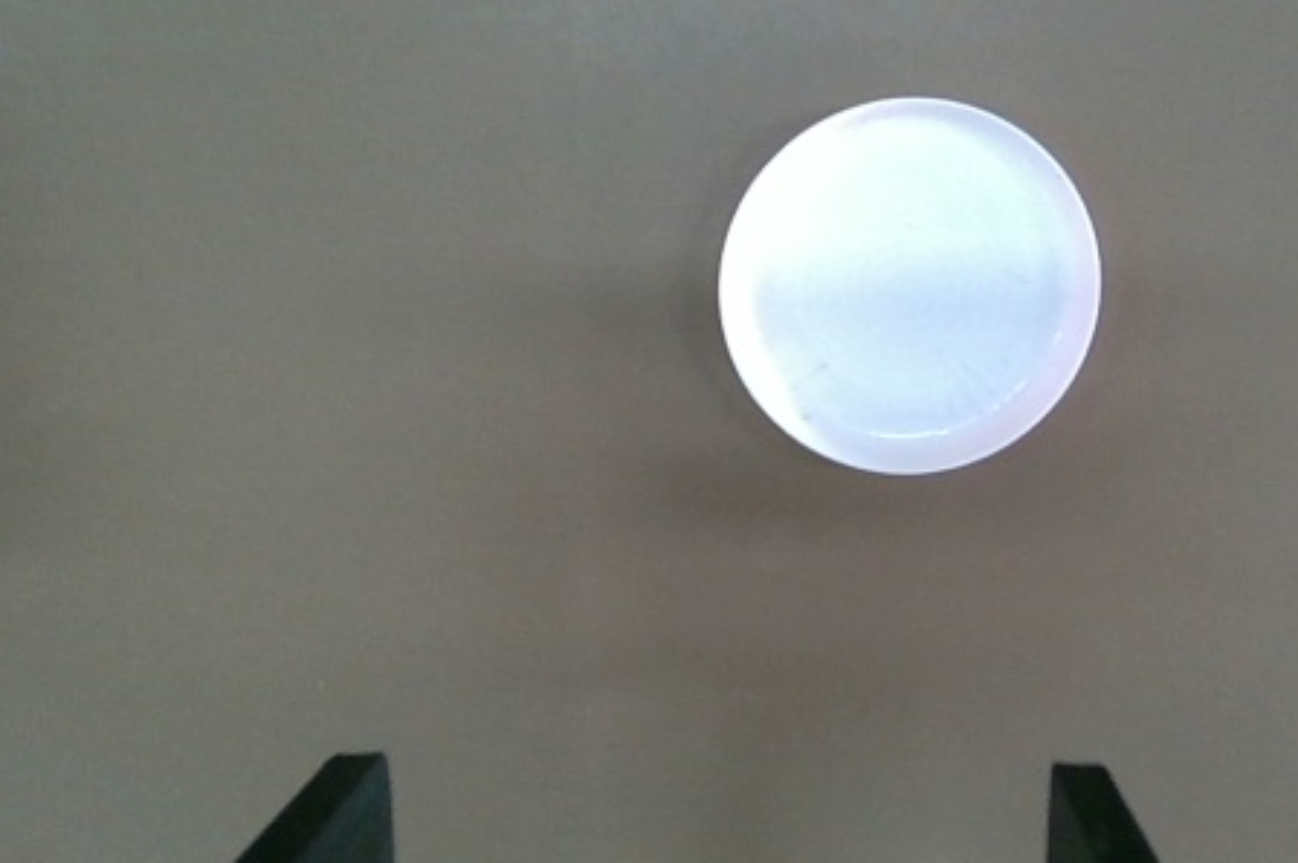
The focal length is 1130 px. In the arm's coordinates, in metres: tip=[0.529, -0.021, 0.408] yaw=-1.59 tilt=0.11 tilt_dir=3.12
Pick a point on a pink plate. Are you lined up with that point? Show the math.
Pink plate: pixel (908, 288)
Where the gripper would land: (774, 317)
Error right in the picture: about 0.067 m
Error up in the picture: about 0.014 m
Picture right, in the arm's axes = (cos(yaw), sin(yaw)) = (cos(-1.59), sin(-1.59)) = (-0.019, -1.000)
Picture up, in the arm's axes = (-sin(yaw), cos(yaw)) = (1.000, -0.019)
Move = error right * picture right + error up * picture up = 0.067 * (-0.019, -1.000) + 0.014 * (1.000, -0.019) = (0.013, -0.067) m
New position = tip + move = (0.529, -0.021) + (0.013, -0.067) = (0.542, -0.088) m
Distance to move = sqrt(0.013^2 + (-0.067)^2) = 0.068 m
Lined up (within 0.02 m)? 0.068 >= 0.02, so no
